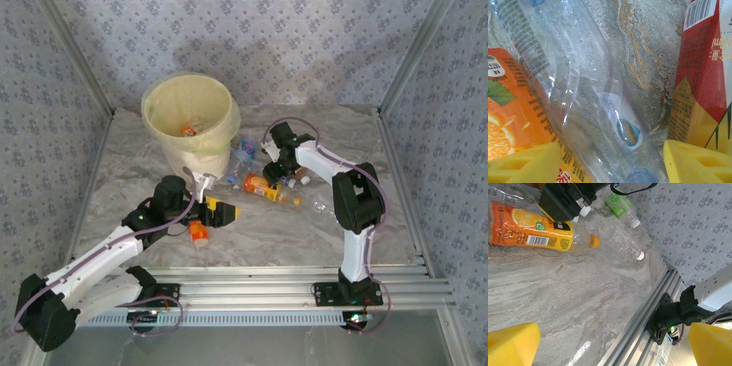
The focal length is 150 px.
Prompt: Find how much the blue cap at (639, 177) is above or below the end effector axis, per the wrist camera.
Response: down 0.070 m

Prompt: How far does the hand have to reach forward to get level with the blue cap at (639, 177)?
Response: about 0.029 m

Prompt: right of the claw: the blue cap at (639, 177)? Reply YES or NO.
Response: YES

